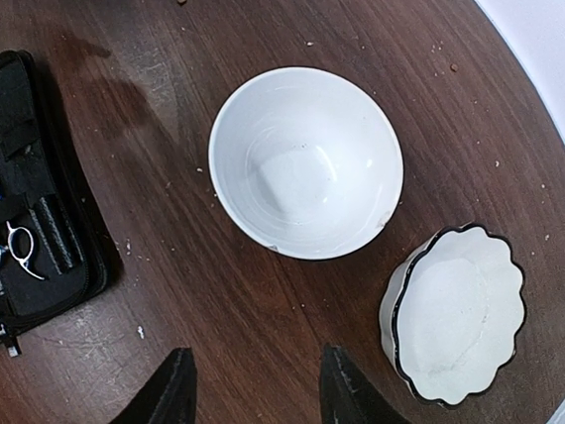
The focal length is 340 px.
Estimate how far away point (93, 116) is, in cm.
24.2
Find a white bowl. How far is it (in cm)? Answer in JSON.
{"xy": [305, 157], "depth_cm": 24.5}
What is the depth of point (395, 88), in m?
0.28
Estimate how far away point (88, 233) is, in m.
0.21
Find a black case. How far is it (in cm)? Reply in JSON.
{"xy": [0, 112], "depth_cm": 22.1}
